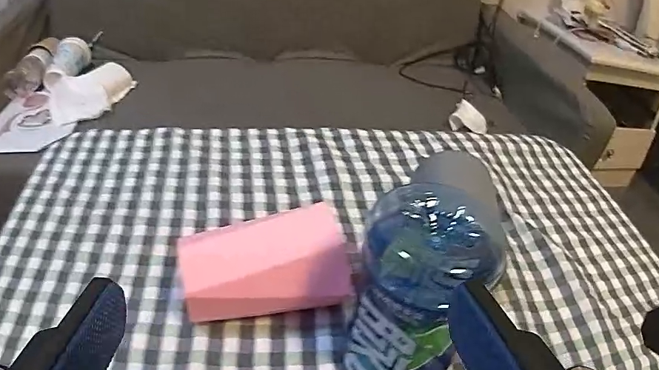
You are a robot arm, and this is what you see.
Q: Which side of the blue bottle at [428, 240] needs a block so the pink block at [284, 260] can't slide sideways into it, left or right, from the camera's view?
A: Left
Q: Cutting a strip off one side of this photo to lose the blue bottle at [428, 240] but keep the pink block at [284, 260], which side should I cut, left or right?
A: Right
